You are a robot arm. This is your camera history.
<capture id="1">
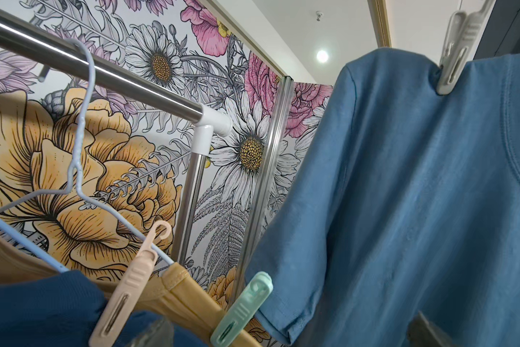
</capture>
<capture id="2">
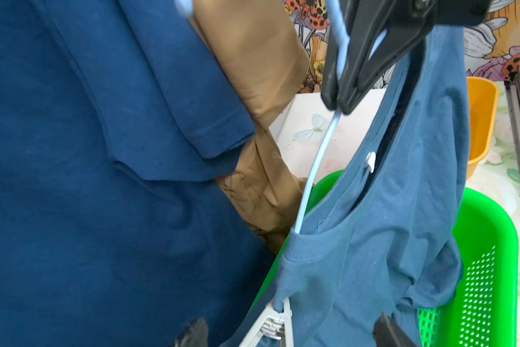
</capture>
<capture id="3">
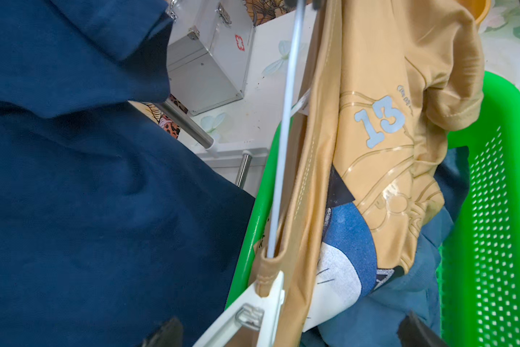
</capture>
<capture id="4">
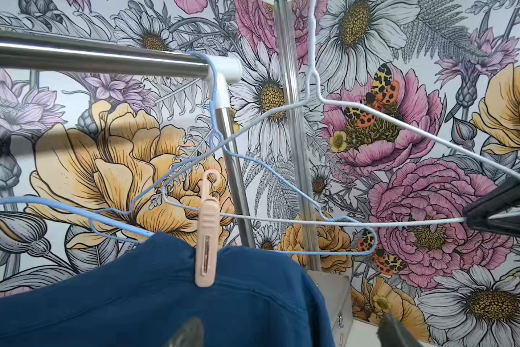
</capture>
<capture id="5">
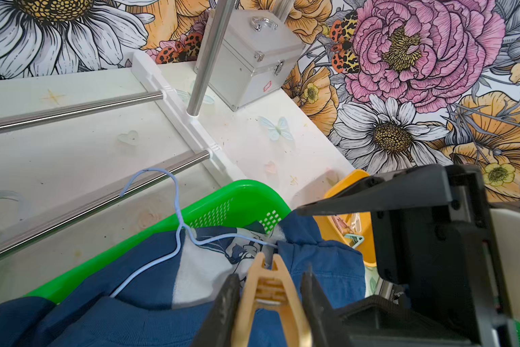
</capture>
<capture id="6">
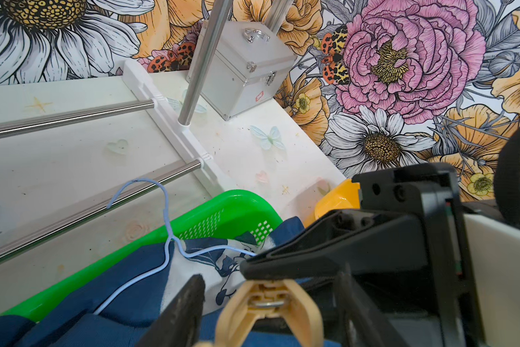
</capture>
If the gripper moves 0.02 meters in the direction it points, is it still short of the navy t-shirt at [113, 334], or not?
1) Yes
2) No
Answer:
1
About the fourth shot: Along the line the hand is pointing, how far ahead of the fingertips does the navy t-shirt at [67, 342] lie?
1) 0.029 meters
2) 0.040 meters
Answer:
2
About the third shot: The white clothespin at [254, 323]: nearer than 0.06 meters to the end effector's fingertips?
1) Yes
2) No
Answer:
1
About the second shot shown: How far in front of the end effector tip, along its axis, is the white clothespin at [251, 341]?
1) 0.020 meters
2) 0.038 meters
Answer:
2
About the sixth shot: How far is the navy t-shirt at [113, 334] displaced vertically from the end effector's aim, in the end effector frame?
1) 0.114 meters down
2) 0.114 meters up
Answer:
1
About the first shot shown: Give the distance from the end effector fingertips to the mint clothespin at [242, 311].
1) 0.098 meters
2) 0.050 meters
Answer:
1
